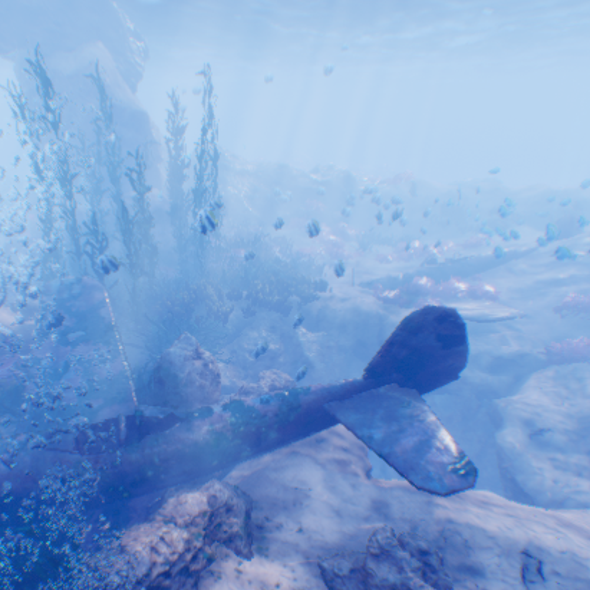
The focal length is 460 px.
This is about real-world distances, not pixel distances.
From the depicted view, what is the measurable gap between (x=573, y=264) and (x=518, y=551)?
1684cm

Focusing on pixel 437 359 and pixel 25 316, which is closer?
pixel 437 359

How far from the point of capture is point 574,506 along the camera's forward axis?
10.5 meters

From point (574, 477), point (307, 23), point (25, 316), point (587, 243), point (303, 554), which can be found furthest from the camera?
point (307, 23)

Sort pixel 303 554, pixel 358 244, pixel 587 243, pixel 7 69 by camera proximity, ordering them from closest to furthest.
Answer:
1. pixel 303 554
2. pixel 587 243
3. pixel 358 244
4. pixel 7 69

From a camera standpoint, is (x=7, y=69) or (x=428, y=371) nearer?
(x=428, y=371)

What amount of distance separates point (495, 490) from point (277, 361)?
8057 millimetres

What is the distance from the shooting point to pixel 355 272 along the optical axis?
78.8 feet

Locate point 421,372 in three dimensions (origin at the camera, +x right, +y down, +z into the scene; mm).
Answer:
(2279, 1500, 8834)

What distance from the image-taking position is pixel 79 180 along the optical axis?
2552cm

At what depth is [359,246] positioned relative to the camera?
28.3 m

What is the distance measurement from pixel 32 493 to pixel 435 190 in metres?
32.8

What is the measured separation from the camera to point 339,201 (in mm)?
34139

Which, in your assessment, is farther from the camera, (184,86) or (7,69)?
(184,86)

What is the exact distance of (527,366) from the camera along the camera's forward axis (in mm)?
16477

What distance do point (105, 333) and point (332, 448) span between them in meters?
6.43

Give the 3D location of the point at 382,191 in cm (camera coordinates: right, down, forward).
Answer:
(587, -702, 3490)

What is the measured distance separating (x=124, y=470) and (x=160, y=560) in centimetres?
225

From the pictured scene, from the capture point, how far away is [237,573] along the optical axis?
236 inches

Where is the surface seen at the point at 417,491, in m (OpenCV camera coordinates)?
(2.02, 3.37, 7.79)

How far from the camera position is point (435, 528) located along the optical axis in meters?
7.15

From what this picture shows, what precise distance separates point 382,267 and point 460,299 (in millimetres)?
5768

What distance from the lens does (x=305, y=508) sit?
7.54m
